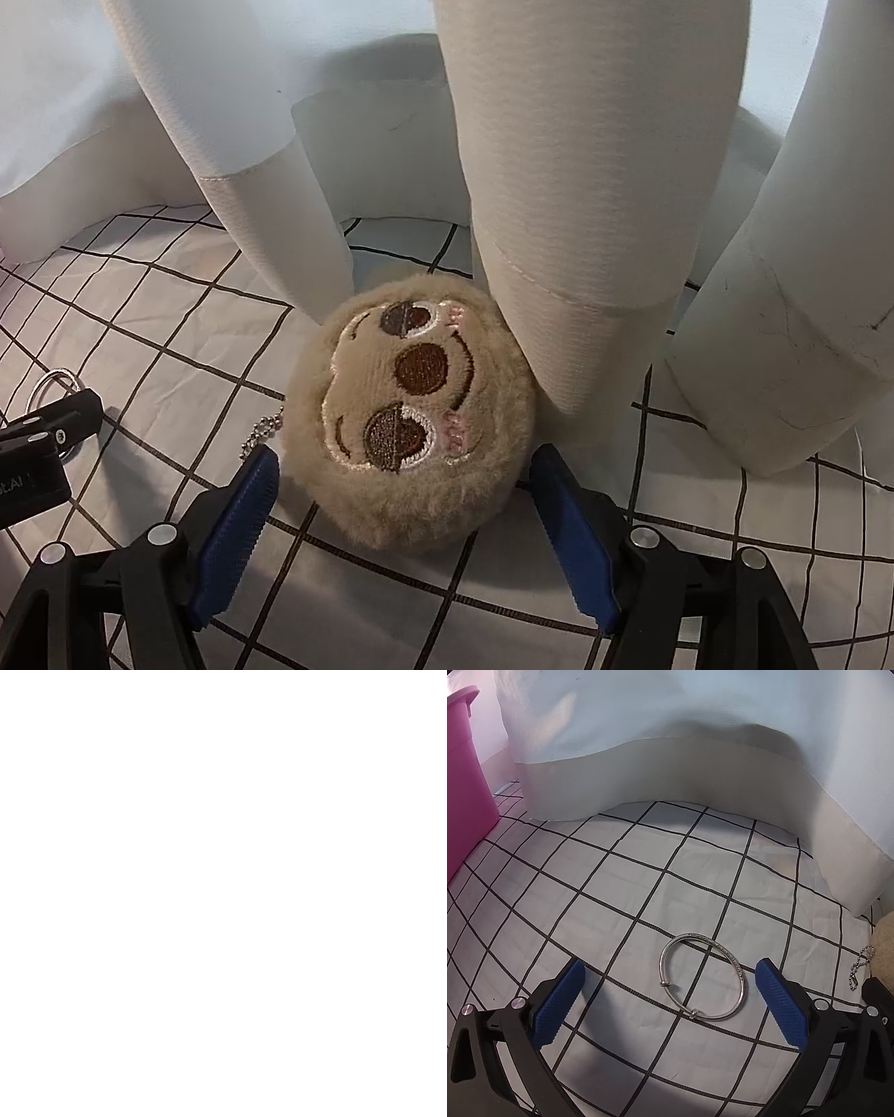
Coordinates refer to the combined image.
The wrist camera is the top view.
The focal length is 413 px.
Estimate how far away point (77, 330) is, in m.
0.170
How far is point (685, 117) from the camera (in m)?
0.037
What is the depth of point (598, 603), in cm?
6.6
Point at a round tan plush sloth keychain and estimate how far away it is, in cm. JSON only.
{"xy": [413, 407], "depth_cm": 9.3}
